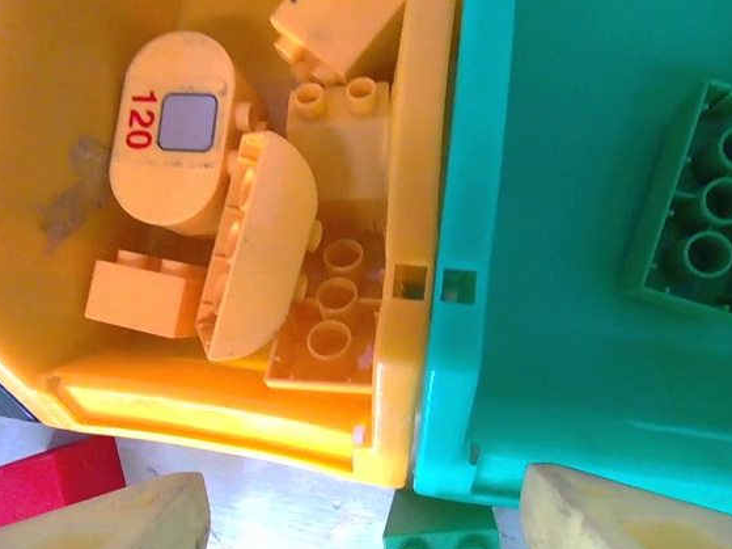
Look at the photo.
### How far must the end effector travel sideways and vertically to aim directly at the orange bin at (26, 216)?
Adjust 9.2 cm left and 3.3 cm up.

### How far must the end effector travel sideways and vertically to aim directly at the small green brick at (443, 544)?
Adjust 2.2 cm right and 4.8 cm down.

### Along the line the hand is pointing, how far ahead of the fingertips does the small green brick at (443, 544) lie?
2.8 cm forward.

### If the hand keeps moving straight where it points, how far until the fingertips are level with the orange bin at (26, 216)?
The orange bin at (26, 216): 6.6 cm.

